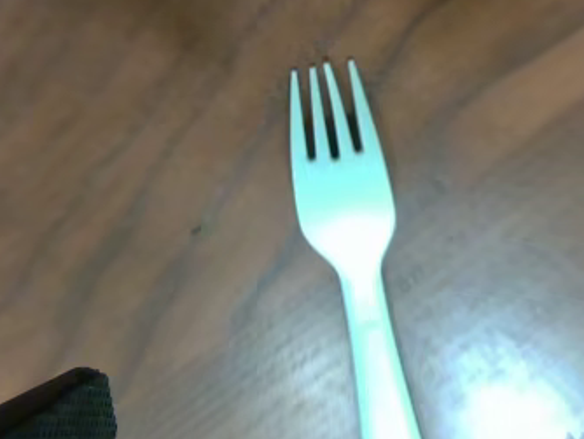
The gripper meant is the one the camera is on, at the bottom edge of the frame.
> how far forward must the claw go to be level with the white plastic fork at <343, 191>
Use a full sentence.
The forward distance from the fingertips along the gripper's pointing direction to the white plastic fork at <343, 191> is 3 in.
